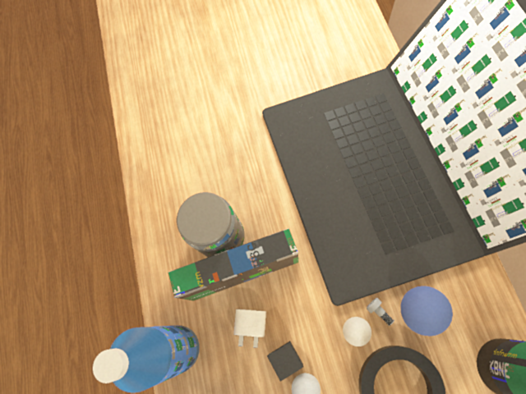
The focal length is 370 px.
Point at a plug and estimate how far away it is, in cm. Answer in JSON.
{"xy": [250, 325], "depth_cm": 54.2}
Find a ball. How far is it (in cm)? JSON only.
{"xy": [306, 384], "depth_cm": 49.9}
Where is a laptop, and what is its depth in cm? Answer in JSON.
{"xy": [414, 153], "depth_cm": 61.2}
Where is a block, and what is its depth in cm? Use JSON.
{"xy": [285, 360], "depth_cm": 51.2}
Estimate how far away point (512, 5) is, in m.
0.463
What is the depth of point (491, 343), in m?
0.513
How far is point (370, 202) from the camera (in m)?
0.594
